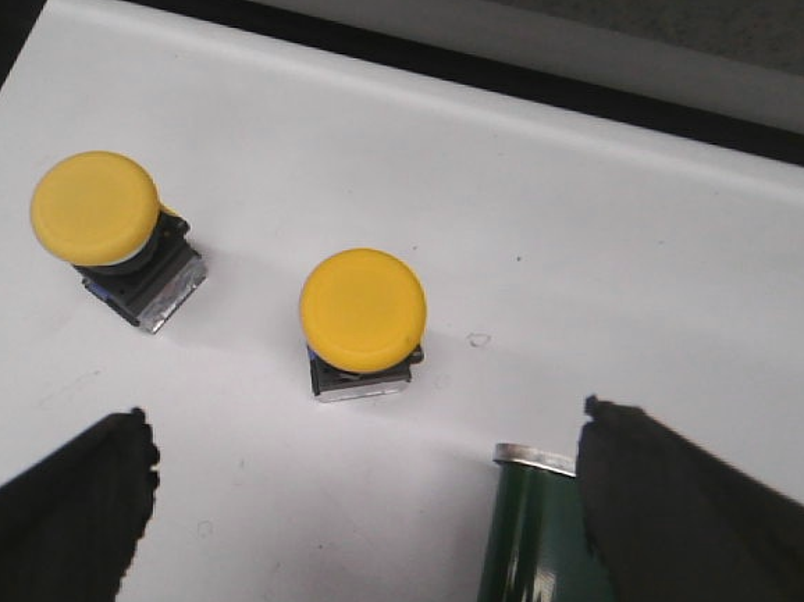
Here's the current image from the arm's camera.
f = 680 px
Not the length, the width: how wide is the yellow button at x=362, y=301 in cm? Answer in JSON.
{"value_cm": 3.7}
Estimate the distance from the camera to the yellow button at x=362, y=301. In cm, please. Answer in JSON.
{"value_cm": 20.3}
